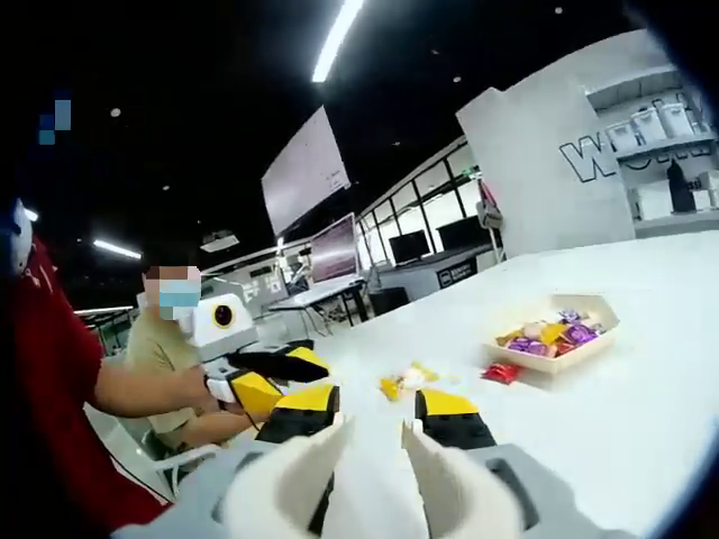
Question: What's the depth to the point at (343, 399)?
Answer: 31.3 cm

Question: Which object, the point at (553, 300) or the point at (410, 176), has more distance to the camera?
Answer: the point at (410, 176)

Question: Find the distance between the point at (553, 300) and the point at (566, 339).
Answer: 15.4 cm

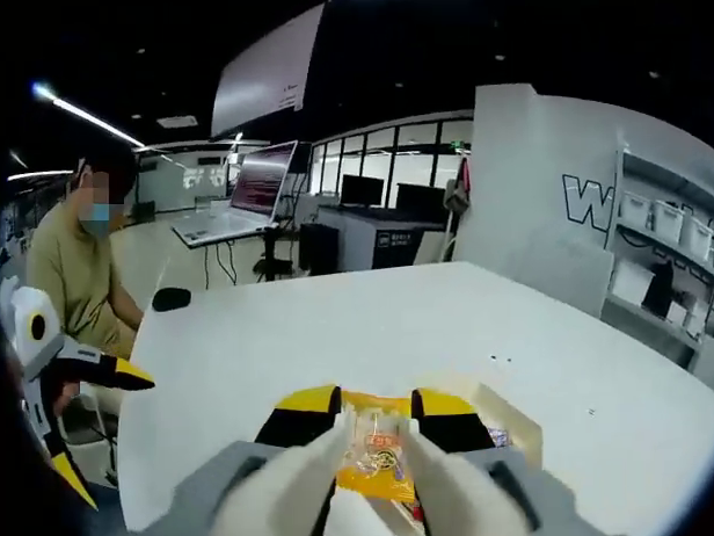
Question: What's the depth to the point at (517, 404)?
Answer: 26.4 cm

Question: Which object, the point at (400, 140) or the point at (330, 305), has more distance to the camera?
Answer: the point at (400, 140)

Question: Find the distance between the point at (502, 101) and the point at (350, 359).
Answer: 293.2 cm

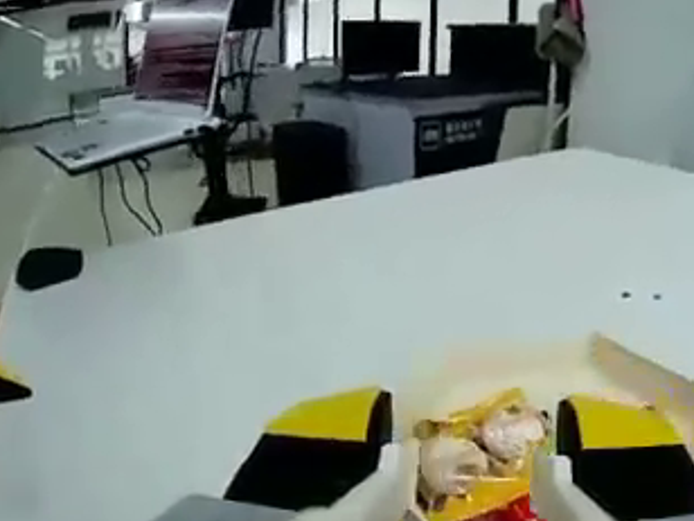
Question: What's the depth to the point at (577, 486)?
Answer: 7.2 cm

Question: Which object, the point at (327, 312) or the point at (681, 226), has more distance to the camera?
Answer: the point at (681, 226)

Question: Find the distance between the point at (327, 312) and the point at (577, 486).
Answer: 38.6 cm

